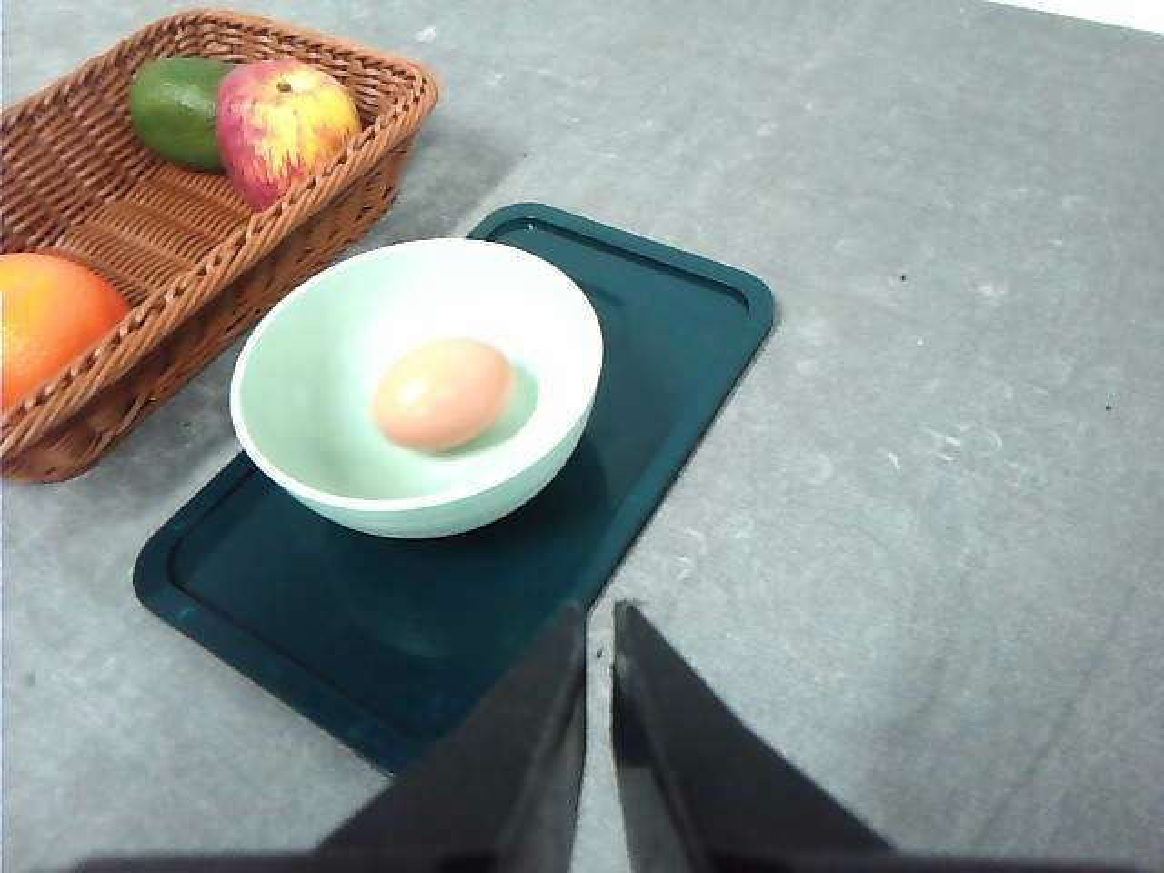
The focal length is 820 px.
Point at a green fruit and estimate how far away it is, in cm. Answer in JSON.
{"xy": [179, 104], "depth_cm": 42.8}
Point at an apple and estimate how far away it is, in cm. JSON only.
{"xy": [286, 124], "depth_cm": 39.7}
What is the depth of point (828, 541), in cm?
31.6
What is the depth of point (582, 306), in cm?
31.3
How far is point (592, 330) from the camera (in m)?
0.306
